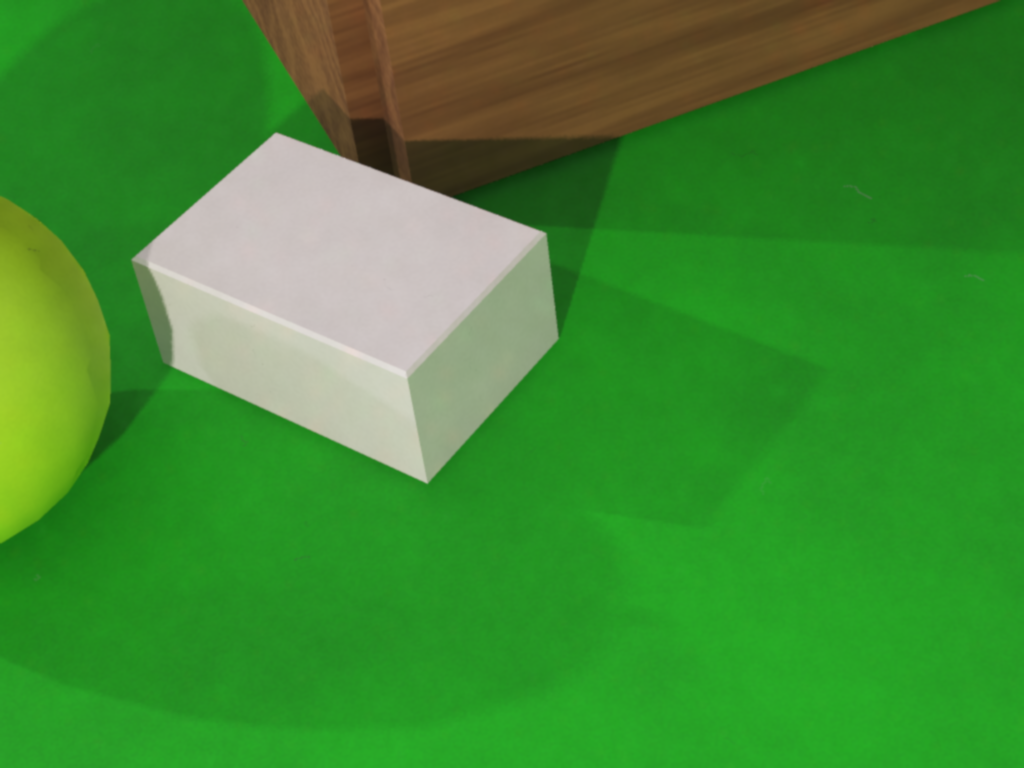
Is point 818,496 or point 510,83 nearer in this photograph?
point 818,496

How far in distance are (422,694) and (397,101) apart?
13.7 centimetres

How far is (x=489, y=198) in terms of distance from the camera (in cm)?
45.6

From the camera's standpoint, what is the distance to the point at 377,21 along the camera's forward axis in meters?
0.421

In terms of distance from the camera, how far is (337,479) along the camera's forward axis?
0.398 meters

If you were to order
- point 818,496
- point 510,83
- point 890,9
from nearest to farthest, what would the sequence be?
1. point 818,496
2. point 510,83
3. point 890,9

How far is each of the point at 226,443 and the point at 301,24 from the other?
108 mm

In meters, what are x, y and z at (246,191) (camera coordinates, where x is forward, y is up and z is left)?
(0.417, 0.040, 0.056)

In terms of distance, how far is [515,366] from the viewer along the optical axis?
408mm

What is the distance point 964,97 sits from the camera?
0.465 metres

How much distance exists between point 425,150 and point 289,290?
0.209ft

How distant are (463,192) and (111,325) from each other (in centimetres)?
8.5

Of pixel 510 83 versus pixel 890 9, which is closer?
pixel 510 83

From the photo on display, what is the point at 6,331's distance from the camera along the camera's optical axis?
13.96 inches

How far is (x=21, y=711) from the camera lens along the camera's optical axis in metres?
0.365

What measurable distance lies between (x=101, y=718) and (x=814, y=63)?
229mm

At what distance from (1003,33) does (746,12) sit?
0.230 ft

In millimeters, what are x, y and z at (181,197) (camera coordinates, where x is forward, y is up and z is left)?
(468, 44, 78)

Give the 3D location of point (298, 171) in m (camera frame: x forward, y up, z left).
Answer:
(0.420, 0.045, 0.045)

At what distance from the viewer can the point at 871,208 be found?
0.440 metres

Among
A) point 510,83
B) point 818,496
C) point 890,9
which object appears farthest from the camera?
point 890,9

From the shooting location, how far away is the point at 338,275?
0.395 meters

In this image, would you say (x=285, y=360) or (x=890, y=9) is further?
(x=890, y=9)
